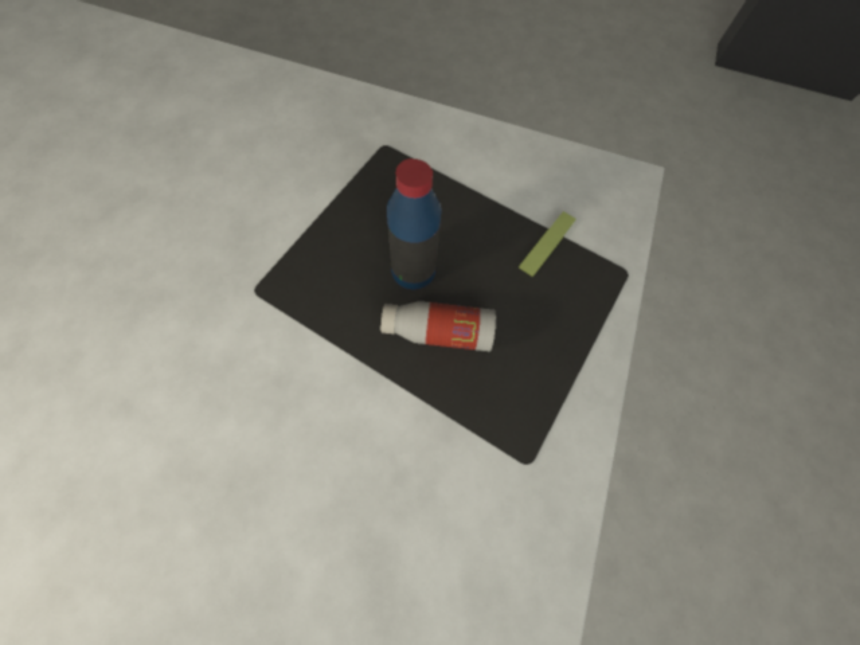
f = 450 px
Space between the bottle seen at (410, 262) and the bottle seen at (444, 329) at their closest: 0.028 m
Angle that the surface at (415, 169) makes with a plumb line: 90 deg
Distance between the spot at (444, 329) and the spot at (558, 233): 0.202 m
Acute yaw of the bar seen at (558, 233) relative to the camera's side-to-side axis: 53 deg
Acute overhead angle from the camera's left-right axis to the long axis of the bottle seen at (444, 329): 6 deg
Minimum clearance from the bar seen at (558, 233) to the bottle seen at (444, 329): 0.077 m
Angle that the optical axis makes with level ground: 67 deg
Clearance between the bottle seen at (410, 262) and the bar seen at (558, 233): 0.098 m
